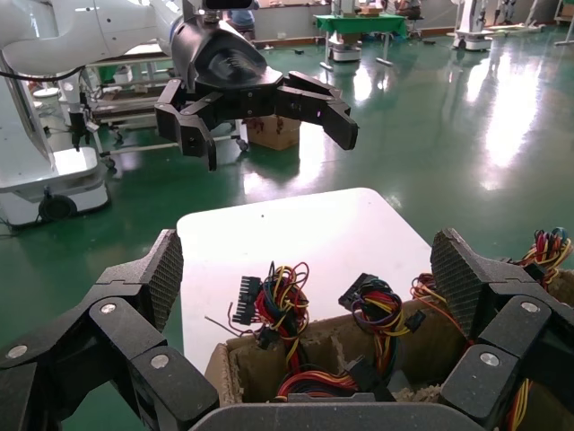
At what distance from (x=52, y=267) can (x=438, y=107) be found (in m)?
3.40

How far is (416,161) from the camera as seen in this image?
9.047 feet

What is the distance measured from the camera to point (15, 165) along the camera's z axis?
177.4 cm

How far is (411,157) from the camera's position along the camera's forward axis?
281.2cm

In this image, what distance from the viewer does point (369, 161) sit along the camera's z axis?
2.76m

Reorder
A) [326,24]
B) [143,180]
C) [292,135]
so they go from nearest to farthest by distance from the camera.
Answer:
1. [143,180]
2. [292,135]
3. [326,24]

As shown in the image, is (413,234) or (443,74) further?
(443,74)

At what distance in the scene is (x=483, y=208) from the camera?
2267 mm

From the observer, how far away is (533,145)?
2.97 m

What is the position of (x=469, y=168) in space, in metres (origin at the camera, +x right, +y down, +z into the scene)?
(1.236, -0.319, 2.670)

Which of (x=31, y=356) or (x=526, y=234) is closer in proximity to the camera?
(x=31, y=356)

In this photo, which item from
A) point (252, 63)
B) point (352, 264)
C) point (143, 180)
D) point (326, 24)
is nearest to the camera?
point (252, 63)

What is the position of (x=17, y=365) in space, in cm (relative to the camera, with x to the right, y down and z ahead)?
(-5.7, 3.2, 8.1)

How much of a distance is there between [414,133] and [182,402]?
3.36 metres

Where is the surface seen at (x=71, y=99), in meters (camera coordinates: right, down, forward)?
(-1.126, -0.606, 2.011)

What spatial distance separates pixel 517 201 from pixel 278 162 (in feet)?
4.93

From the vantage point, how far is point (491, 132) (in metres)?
3.17

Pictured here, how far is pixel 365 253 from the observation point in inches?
34.77

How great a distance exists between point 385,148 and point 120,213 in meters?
1.89

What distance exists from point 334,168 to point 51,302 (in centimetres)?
182.2

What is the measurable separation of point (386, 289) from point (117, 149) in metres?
2.88

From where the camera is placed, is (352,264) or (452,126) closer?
(352,264)

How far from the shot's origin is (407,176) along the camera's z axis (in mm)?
2576
